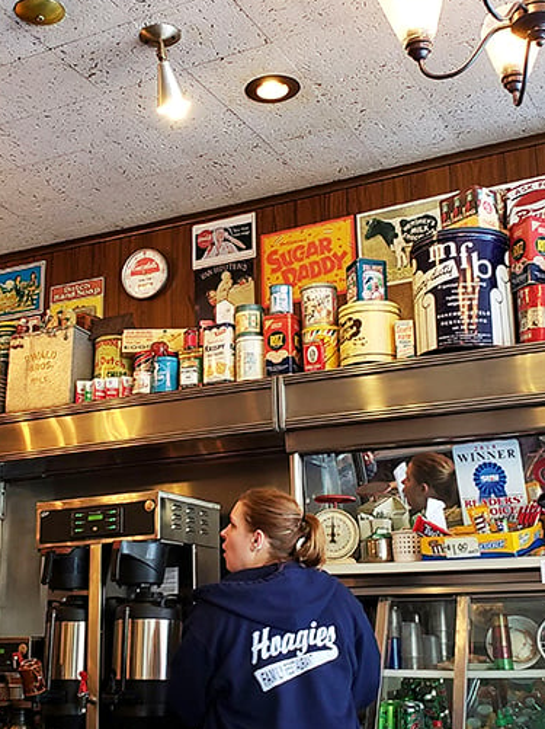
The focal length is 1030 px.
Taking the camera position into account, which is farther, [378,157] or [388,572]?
[378,157]

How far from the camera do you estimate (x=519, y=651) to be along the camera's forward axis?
132 inches

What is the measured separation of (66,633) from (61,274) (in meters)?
1.87

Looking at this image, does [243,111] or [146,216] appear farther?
[146,216]

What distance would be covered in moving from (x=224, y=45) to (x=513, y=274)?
4.06 ft

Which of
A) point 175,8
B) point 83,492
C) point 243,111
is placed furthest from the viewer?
point 83,492

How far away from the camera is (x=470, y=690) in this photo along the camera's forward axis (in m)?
3.35

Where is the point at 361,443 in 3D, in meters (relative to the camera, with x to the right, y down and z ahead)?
(0.31, 0.28, 3.65)

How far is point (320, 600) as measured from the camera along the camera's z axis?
9.09 ft

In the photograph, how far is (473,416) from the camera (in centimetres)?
351

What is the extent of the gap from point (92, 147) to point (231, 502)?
1.54 meters

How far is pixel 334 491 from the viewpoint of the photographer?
3797 mm

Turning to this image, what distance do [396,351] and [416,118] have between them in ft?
2.95

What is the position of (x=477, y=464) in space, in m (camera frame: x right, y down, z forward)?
(0.70, 0.35, 3.59)

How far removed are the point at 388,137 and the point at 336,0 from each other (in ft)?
3.13

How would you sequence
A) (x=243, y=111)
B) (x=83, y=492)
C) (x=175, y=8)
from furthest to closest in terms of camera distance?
(x=83, y=492)
(x=243, y=111)
(x=175, y=8)

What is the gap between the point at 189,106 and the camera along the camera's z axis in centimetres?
366

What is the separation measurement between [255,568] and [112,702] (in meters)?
1.11

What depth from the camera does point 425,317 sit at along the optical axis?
3590 mm

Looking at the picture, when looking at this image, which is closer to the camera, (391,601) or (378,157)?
(391,601)

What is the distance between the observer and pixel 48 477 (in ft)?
15.5

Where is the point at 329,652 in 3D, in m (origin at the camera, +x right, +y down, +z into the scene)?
(0.15, 0.75, 2.71)

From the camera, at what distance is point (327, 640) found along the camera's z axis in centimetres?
273
